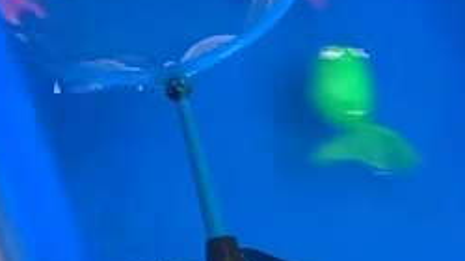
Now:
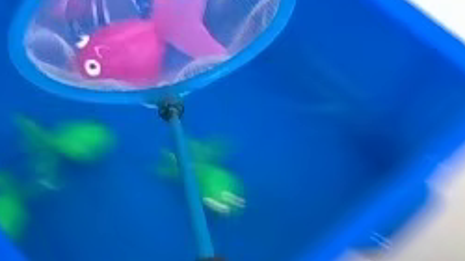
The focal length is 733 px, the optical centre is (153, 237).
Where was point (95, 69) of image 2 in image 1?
moved
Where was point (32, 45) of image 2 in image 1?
moved
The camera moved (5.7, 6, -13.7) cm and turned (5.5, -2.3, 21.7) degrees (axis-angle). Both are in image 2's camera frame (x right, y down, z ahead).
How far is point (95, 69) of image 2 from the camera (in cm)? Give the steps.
In image 1: it moved, so can't triangulate
Depth ≈ 20.1 cm
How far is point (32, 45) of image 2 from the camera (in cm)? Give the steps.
In image 1: it moved, so can't triangulate
Depth ≈ 20.1 cm
